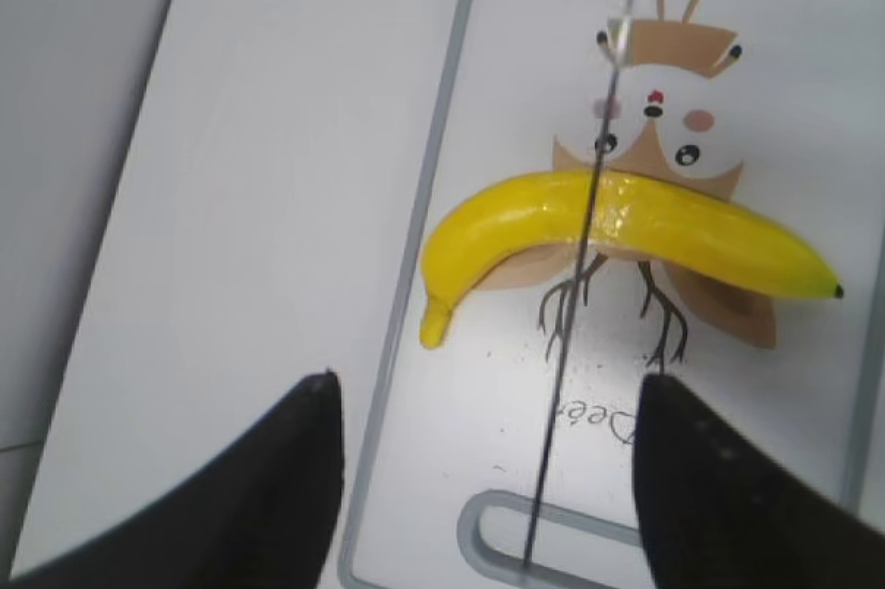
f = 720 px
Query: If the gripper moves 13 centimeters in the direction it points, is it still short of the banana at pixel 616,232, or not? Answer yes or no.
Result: yes
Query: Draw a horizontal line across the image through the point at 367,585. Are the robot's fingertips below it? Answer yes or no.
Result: No.
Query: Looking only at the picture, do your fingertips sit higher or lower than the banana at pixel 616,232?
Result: In the picture, the fingertips appear lower than the banana at pixel 616,232.
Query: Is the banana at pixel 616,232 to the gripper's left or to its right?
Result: Hmm, right.
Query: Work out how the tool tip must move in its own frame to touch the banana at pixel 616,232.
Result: It's 5.9 centimeters to the right, 3.4 centimeters down and 19.3 centimeters forward.
